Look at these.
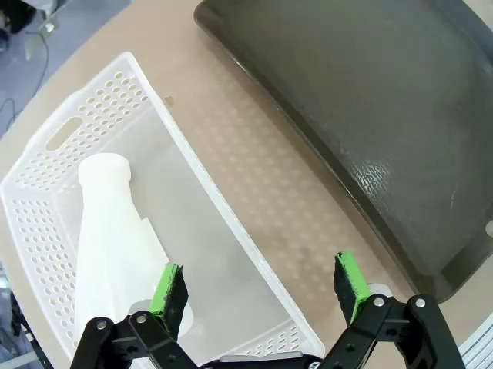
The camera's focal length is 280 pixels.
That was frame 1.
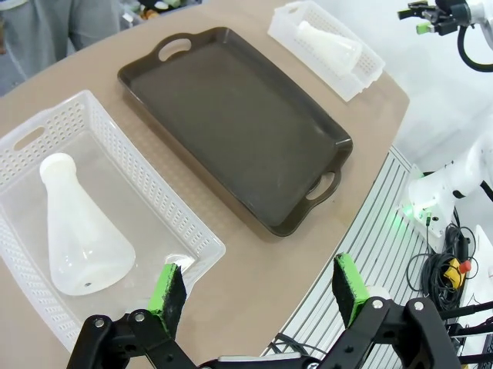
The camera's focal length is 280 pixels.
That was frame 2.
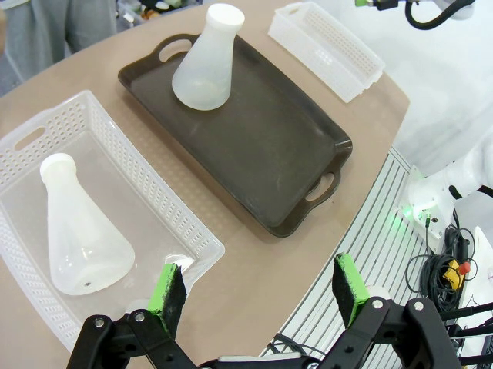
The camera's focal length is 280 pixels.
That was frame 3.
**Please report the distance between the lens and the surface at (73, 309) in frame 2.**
Estimated at 0.281 m.

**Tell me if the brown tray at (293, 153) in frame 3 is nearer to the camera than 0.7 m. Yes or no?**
yes

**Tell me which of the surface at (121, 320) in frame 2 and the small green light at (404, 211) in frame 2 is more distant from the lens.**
the small green light at (404, 211) in frame 2

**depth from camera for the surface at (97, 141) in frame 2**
0.375 m from the camera.

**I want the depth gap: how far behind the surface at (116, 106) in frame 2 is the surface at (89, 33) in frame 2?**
Estimated 0.267 m.

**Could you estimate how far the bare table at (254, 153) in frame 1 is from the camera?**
Approximately 0.257 m.

